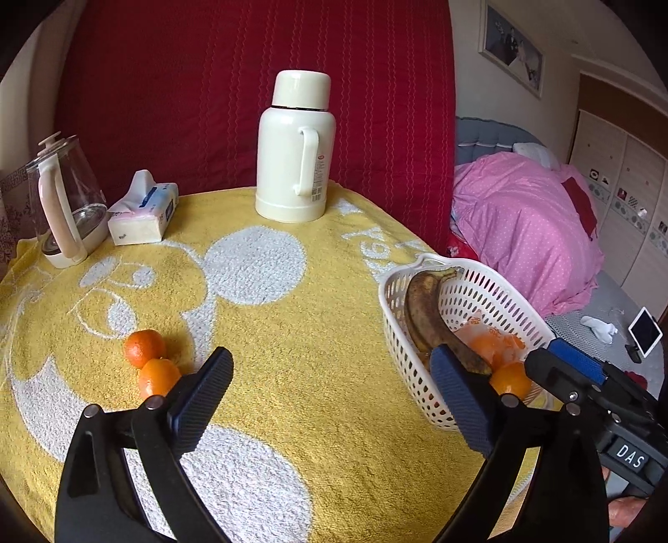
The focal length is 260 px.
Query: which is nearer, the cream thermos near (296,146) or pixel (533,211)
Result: the cream thermos near (296,146)
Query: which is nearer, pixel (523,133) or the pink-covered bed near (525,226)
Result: the pink-covered bed near (525,226)
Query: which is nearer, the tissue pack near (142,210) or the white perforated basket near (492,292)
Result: the white perforated basket
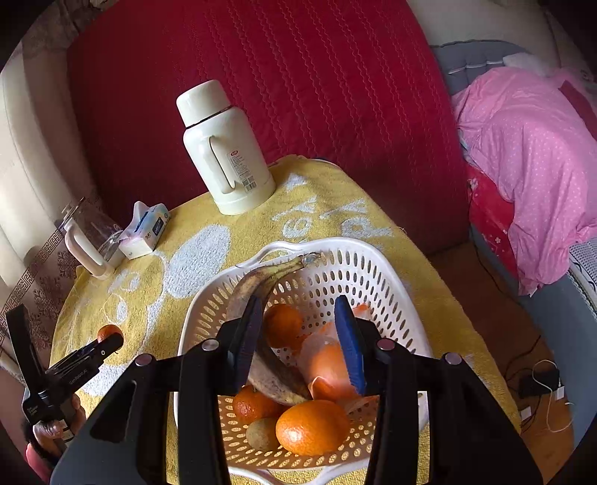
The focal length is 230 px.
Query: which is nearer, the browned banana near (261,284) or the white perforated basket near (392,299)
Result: the white perforated basket
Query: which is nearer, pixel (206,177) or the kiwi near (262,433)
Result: the kiwi near (262,433)
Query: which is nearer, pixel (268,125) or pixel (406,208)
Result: pixel (268,125)
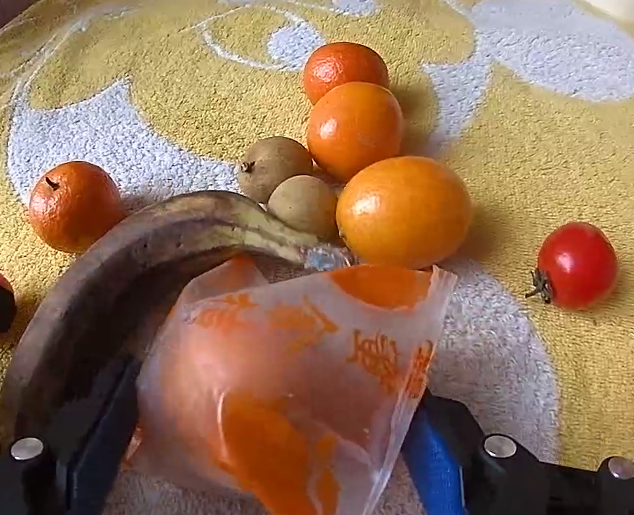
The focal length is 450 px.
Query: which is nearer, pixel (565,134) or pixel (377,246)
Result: pixel (377,246)
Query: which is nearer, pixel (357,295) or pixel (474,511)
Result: pixel (474,511)
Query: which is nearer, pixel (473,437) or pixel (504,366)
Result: pixel (473,437)
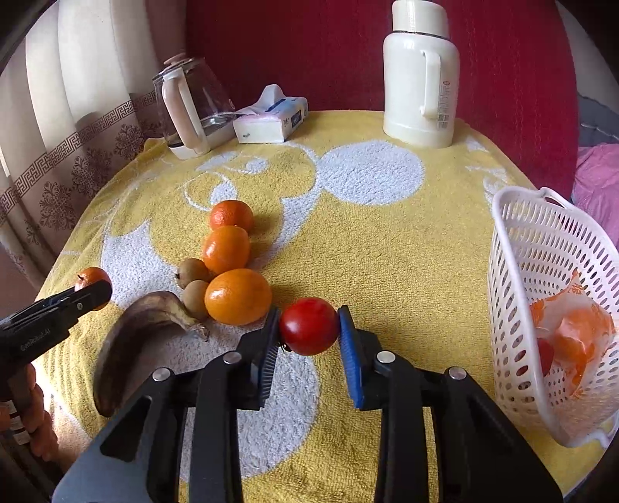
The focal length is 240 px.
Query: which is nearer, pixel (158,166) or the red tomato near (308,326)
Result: the red tomato near (308,326)
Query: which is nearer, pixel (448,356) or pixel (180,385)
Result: pixel (180,385)
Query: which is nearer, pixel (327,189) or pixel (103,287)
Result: pixel (103,287)
